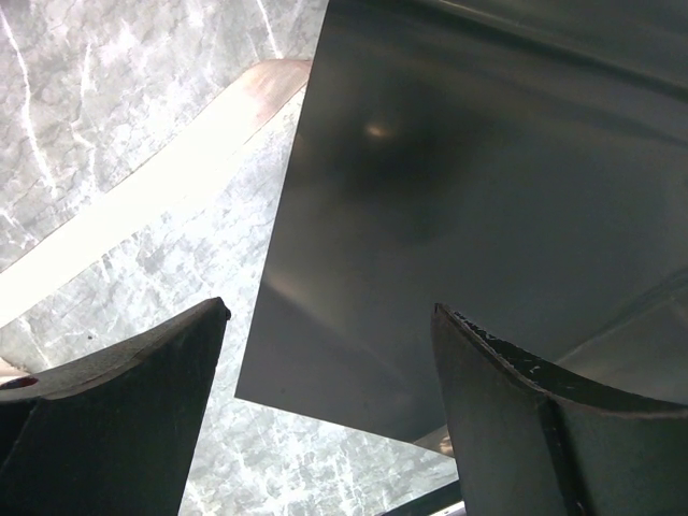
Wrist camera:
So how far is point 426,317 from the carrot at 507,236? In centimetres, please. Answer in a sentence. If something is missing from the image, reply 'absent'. absent
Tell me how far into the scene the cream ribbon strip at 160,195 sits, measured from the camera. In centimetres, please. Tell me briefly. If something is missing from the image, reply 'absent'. 23.1 cm from the camera.
